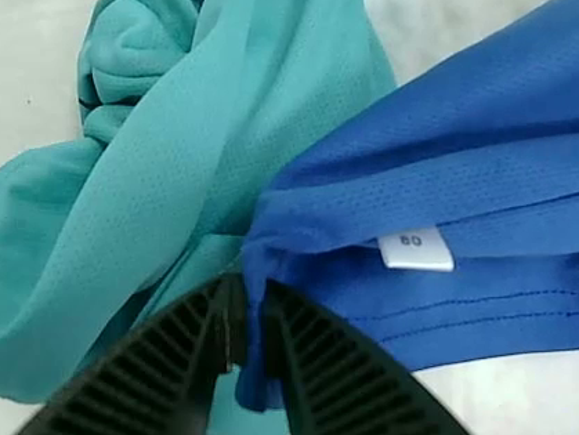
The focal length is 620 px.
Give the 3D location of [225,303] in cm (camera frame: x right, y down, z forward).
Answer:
(-1.3, 1.7, 12.3)

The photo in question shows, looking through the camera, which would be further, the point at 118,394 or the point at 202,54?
the point at 202,54

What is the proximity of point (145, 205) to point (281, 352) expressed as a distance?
47 millimetres

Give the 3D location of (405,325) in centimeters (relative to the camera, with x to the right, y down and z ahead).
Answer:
(3.1, 2.9, 17.0)

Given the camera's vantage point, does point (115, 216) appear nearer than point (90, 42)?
Yes

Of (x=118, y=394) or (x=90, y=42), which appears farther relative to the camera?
(x=90, y=42)

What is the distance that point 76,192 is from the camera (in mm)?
161

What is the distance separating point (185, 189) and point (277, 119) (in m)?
0.030

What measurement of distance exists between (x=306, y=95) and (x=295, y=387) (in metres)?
0.081

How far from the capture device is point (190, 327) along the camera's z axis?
4.59 inches

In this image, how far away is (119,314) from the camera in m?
0.160

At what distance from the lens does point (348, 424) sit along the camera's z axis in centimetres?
9.0

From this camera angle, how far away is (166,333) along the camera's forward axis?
0.368 ft

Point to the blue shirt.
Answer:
[531,165]

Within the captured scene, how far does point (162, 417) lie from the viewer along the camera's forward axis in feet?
0.305

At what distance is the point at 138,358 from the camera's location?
0.103 m

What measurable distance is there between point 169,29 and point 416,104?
6.7 cm

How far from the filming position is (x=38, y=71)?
0.227 meters
